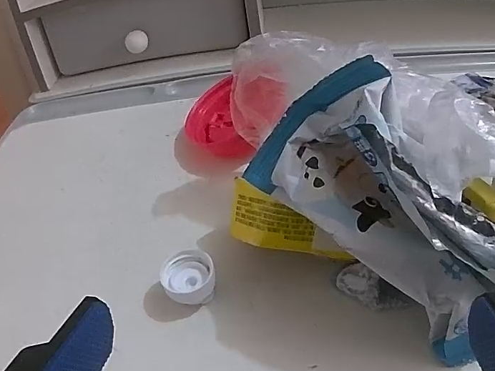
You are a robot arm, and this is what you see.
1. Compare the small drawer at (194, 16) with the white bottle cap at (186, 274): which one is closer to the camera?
white bottle cap
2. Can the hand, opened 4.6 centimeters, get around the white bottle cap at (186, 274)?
Yes
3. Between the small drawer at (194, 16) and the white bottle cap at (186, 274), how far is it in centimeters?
29.4
